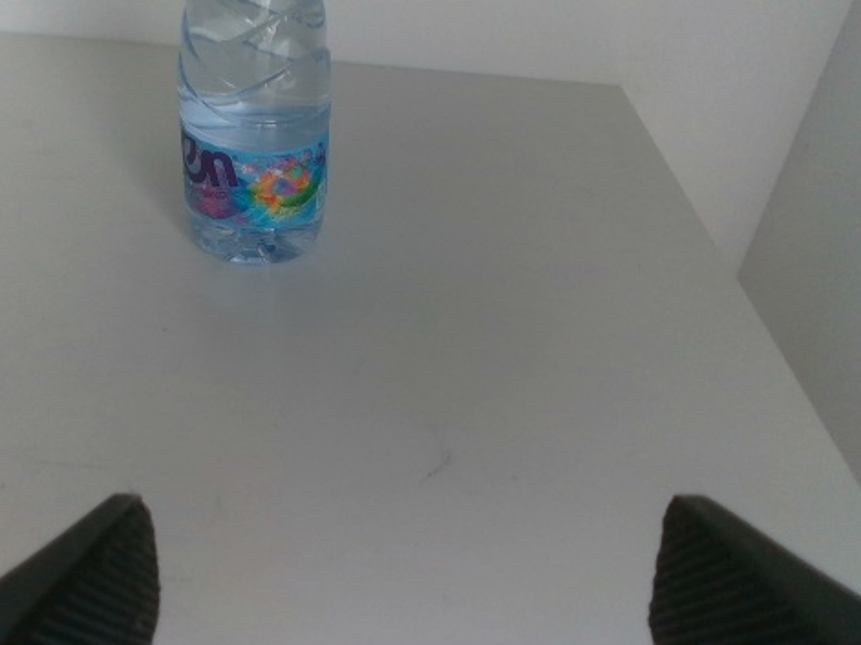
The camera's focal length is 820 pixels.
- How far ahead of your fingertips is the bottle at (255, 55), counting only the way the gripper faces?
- 0.240 m forward.
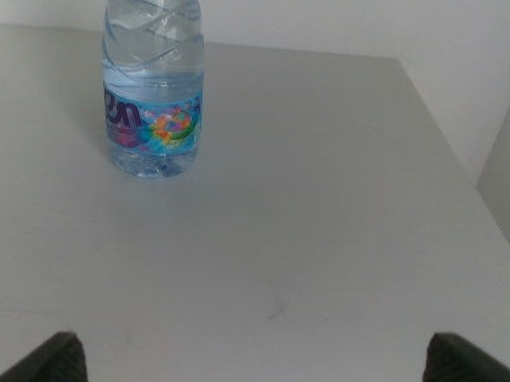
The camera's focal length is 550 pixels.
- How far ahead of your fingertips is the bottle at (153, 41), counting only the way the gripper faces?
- 0.241 m forward.
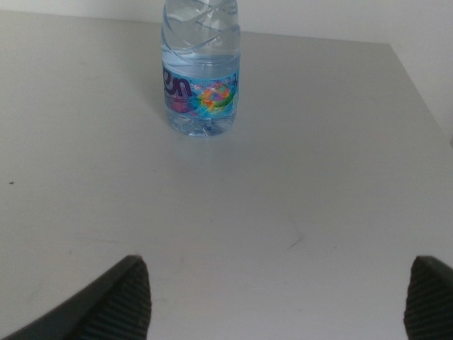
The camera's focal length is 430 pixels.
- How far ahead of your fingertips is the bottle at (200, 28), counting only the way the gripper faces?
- 0.239 m forward.
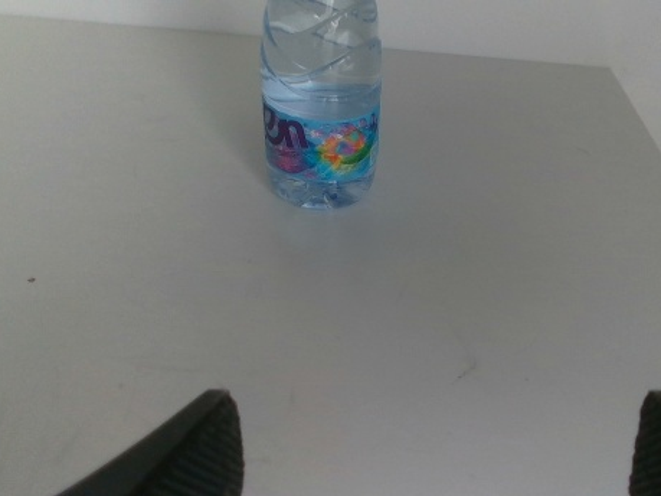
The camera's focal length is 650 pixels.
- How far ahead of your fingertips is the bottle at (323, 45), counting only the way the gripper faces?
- 0.239 m forward.
